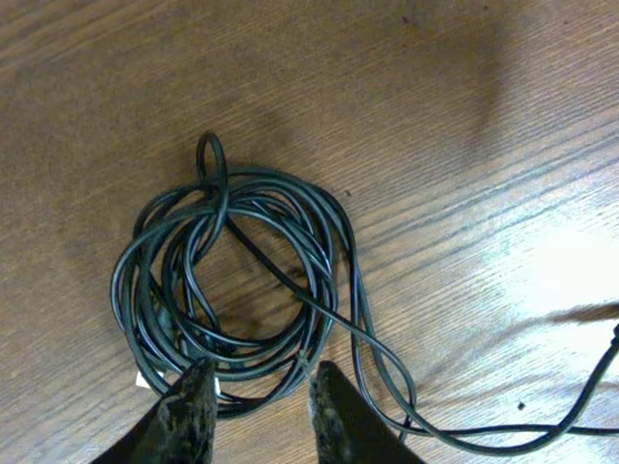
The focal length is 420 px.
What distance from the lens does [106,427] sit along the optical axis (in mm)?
198

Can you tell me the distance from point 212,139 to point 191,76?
0.031 metres

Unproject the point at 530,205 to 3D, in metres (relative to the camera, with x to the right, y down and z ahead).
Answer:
(0.113, -0.014, 0.225)

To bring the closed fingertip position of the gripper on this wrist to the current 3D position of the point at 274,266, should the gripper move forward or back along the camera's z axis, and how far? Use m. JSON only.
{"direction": "forward", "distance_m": 0.106}

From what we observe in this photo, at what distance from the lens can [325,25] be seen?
0.197 metres

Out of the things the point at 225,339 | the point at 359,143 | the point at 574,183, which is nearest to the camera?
the point at 225,339

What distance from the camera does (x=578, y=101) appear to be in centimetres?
22.4

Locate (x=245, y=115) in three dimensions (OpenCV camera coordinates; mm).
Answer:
(-30, -55, 195)

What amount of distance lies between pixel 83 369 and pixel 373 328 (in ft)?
0.474

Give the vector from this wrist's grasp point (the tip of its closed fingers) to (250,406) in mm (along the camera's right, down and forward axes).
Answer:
(-19, 49, 102)

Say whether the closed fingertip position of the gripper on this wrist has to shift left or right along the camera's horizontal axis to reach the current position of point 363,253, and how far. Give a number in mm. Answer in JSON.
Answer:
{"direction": "right", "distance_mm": 35}

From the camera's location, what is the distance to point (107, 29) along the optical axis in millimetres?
180

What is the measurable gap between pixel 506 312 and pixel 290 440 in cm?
13.1

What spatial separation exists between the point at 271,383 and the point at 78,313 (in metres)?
0.100

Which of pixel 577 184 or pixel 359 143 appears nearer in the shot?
pixel 359 143

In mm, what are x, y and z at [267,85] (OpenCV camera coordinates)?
(-20, -69, 195)

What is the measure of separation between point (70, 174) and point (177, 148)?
0.165 ft

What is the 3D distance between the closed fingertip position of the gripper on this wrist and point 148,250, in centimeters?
10.1

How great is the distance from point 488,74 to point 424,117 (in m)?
0.039

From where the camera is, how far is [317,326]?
20.2 centimetres

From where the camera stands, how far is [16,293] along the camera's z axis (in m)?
0.184

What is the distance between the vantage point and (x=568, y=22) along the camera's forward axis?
21.9 centimetres

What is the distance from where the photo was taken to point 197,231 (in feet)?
0.582

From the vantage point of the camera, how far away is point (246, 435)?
0.211m

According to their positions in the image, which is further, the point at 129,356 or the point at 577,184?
the point at 577,184

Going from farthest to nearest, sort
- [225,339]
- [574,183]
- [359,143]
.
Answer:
1. [574,183]
2. [359,143]
3. [225,339]
